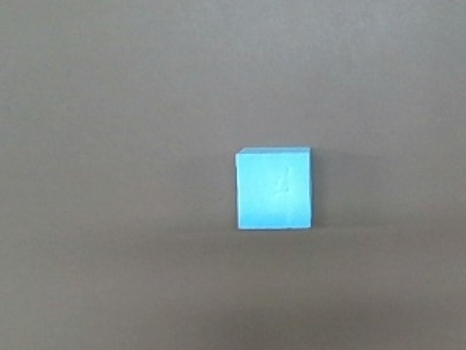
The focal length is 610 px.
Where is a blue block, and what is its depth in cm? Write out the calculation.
Location: (273, 175)
Opposite edges: (273, 148), (273, 228)
Size in the image = 228 − 148 = 80 px
True size ≈ 6.5 cm
Distance = focal length × true size / size in the image = 610 × 6.5 / 80 = 49.6 cm
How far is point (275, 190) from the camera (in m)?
0.492
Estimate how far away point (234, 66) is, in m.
0.512
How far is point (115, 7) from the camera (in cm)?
50.5
